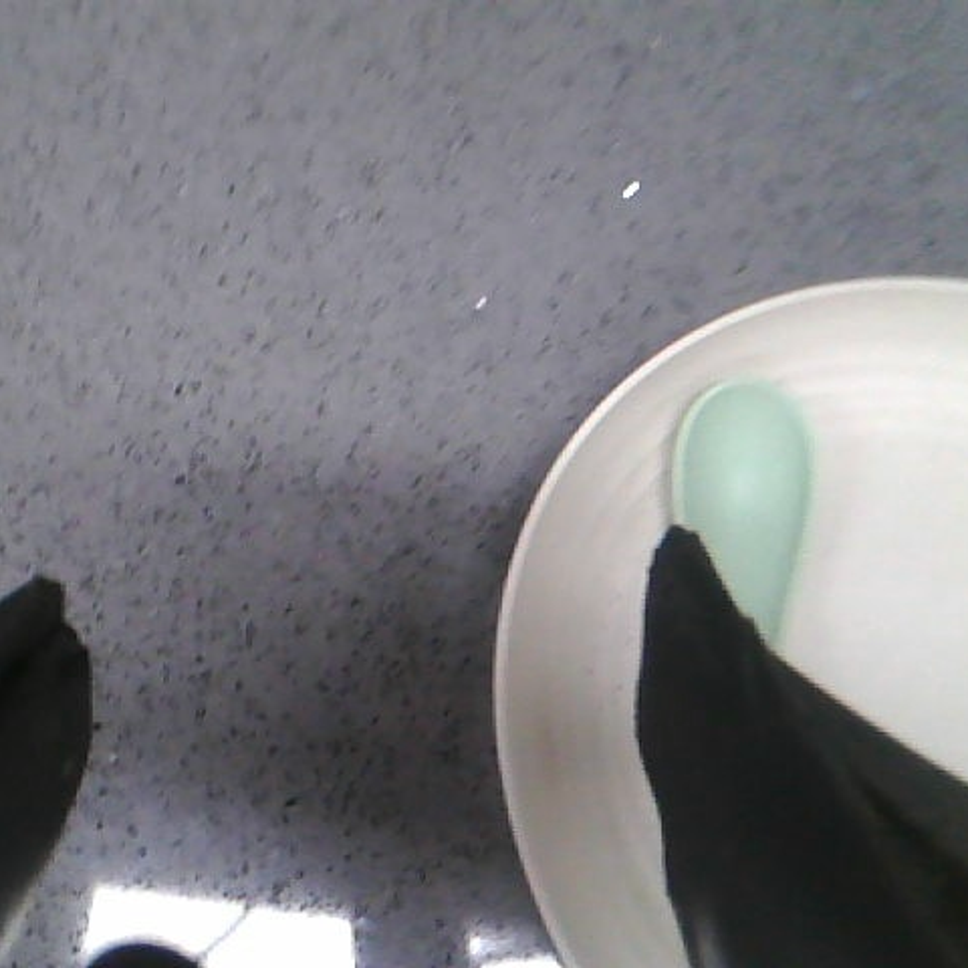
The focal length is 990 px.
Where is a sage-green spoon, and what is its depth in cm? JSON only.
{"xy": [743, 464], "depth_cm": 25.5}
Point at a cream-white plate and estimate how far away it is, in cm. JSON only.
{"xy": [904, 372], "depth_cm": 27.2}
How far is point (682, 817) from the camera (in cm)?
9.6
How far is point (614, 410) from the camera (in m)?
0.251
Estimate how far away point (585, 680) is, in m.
0.257
